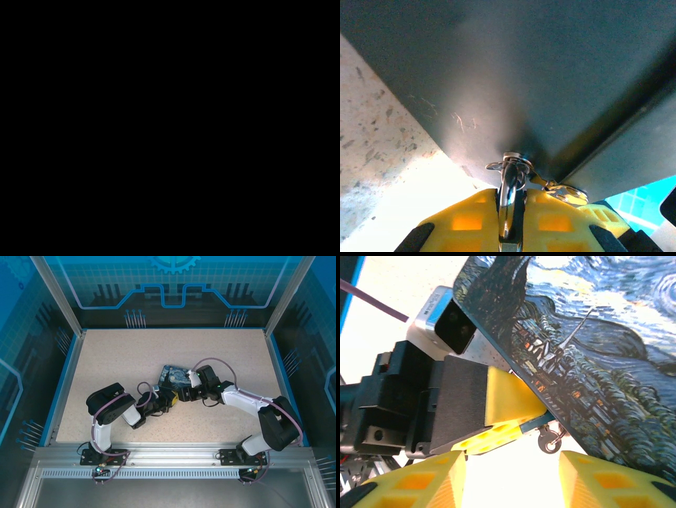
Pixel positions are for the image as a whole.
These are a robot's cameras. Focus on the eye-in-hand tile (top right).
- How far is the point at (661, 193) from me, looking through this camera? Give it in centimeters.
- I'd say 62 centimeters.
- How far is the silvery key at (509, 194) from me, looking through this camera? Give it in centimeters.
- I'd say 7 centimeters.
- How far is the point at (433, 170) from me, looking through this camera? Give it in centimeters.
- I'd say 11 centimeters.
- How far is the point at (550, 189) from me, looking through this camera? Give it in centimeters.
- I'd say 9 centimeters.
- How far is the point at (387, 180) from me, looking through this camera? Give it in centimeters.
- I'd say 7 centimeters.
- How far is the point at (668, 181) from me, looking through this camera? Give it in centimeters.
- I'd say 62 centimeters.
